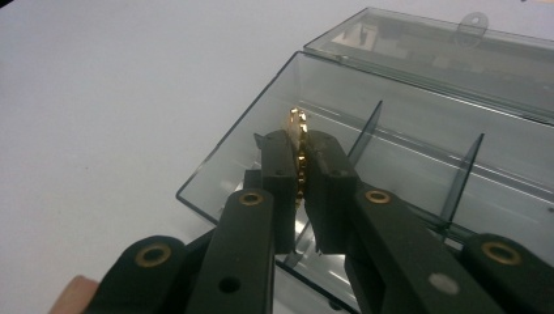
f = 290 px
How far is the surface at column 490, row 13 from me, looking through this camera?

244 mm.

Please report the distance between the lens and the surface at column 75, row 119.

253 mm.

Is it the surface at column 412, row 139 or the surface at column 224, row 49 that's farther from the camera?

The surface at column 224, row 49.

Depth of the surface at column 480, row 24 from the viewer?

229 mm.

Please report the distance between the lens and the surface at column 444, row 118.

189 mm.

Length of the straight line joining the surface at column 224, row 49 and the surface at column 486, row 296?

270 mm.

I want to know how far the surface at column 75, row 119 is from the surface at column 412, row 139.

279 mm.

